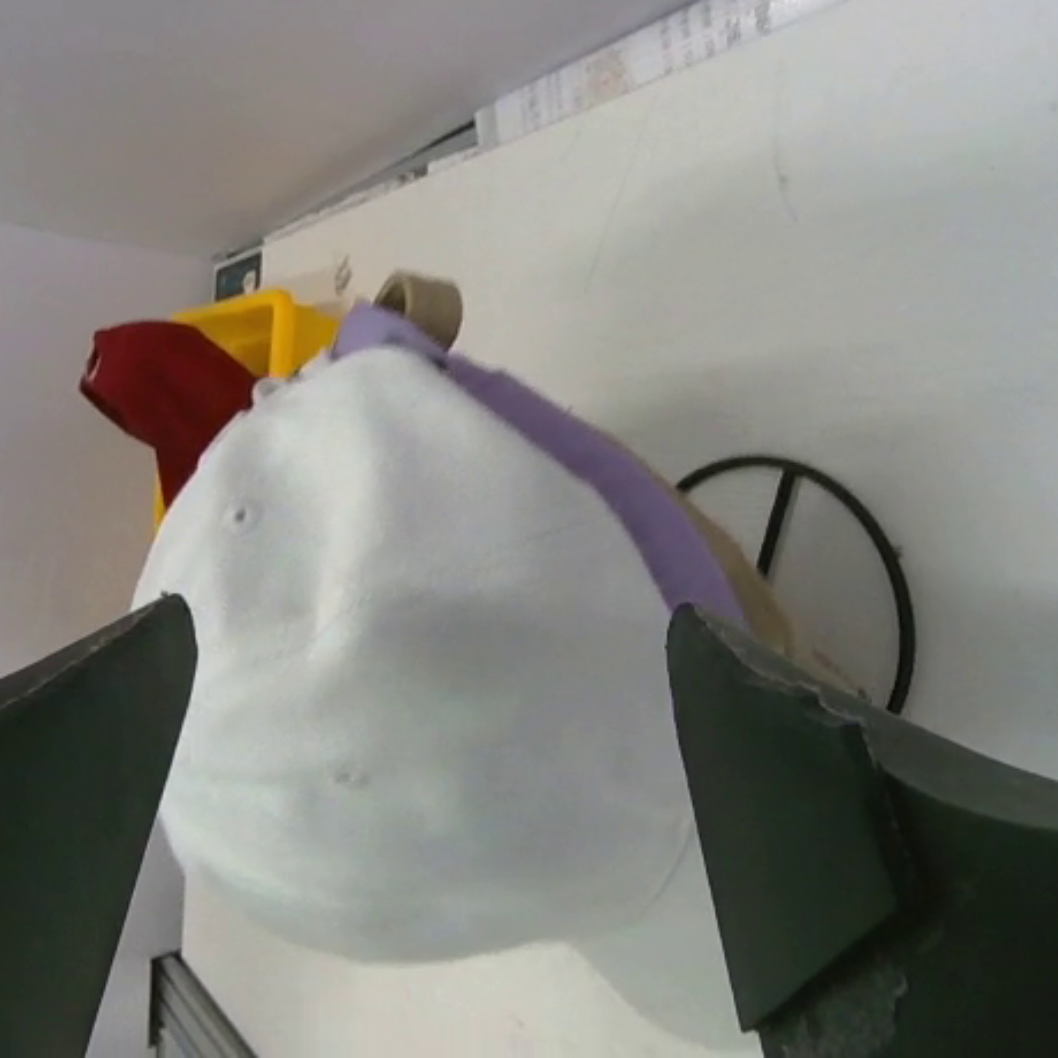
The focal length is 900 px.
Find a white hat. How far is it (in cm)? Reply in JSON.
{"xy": [428, 764], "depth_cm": 19.1}
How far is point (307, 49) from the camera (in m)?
0.506
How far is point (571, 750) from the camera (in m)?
0.196
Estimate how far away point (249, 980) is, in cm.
78.8
